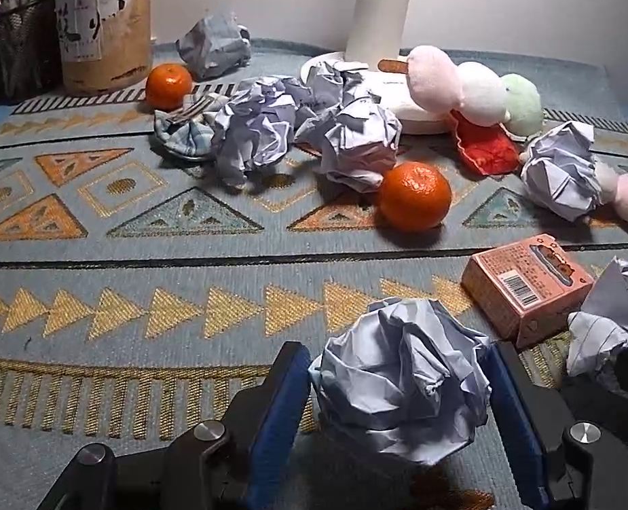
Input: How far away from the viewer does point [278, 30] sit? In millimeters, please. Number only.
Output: 392
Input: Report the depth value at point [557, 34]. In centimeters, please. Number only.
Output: 39.2
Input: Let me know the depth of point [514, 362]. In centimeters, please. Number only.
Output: 9.6
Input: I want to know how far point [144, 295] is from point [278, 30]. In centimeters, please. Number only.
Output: 32.9
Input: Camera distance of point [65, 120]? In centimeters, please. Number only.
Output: 29.8
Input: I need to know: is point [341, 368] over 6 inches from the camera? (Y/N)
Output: N.
